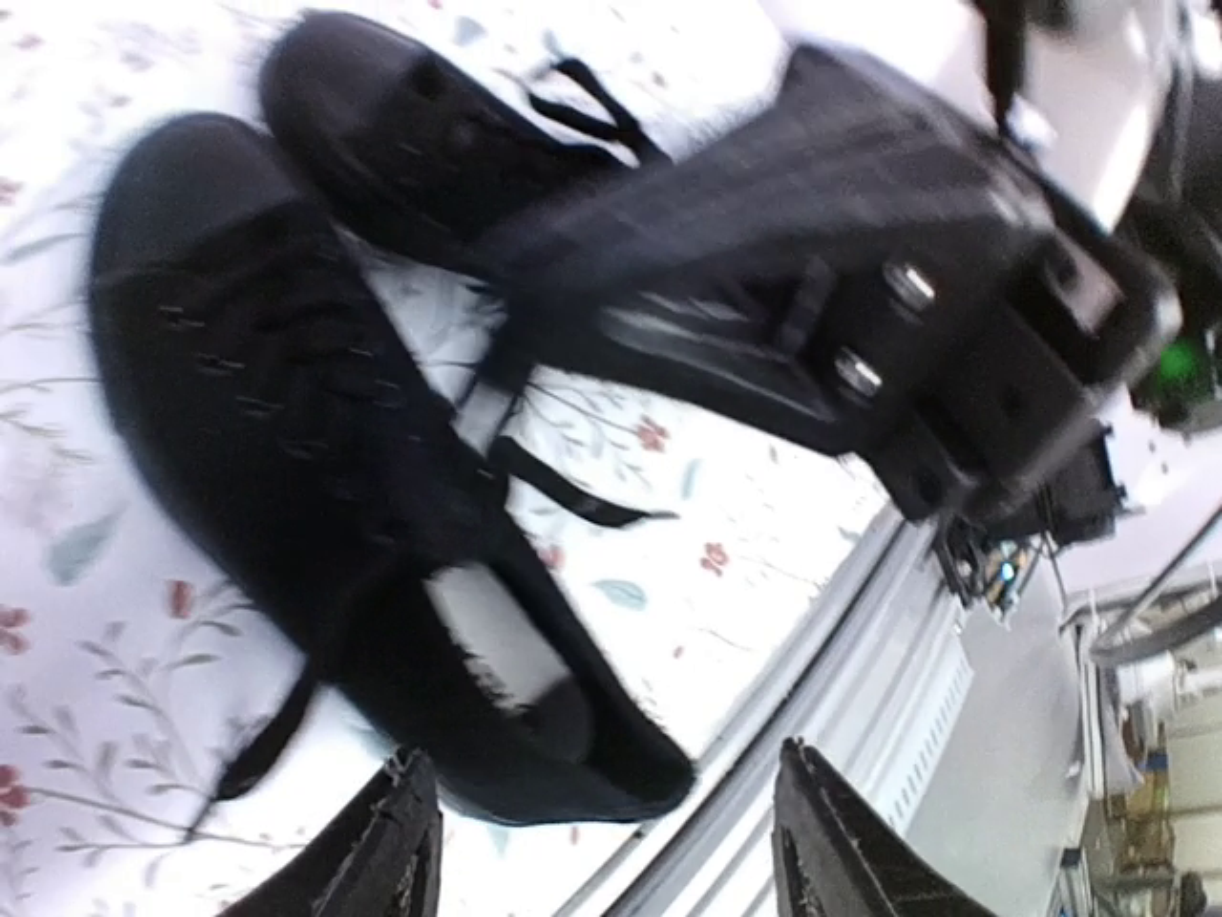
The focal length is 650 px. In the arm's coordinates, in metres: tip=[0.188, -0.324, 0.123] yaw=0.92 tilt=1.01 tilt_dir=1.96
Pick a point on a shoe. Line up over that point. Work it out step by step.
Shoe: pixel (277, 415)
Where the gripper would land: (368, 729)
Error right in the image ~ -0.047 m
Error up in the image ~ 0.076 m
Image right, in the arm's axes = (cos(yaw), sin(yaw)) = (cos(0.92), sin(0.92)) = (0.606, 0.796)
Image up, in the arm's axes = (-sin(yaw), cos(yaw)) = (-0.796, 0.606)
Move = error right * image right + error up * image up = -0.047 * (0.606, 0.796) + 0.076 * (-0.796, 0.606) = (-0.089, 0.009) m
Goal = tip + move = (0.188, -0.324) + (-0.089, 0.009) = (0.099, -0.315) m
Length of the move = sqrt((-0.089)**2 + 0.009**2) = 0.089 m
Lined up already (within 0.02 m)? 0.089 >= 0.02, so no
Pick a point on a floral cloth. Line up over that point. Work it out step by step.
Floral cloth: pixel (138, 663)
Where the gripper would land: (368, 729)
Error right in the image ~ -0.072 m
Error up in the image ~ 0.012 m
Image right, in the arm's axes = (cos(yaw), sin(yaw)) = (cos(0.92), sin(0.92)) = (0.606, 0.796)
Image up, in the arm's axes = (-sin(yaw), cos(yaw)) = (-0.796, 0.606)
Move = error right * image right + error up * image up = -0.072 * (0.606, 0.796) + 0.012 * (-0.796, 0.606) = (-0.053, -0.050) m
Goal = tip + move = (0.188, -0.324) + (-0.053, -0.050) = (0.135, -0.374) m
Length of the move = sqrt((-0.053)**2 + (-0.050)**2) = 0.073 m
Lined up already (within 0.02 m)? 0.073 >= 0.02, so no
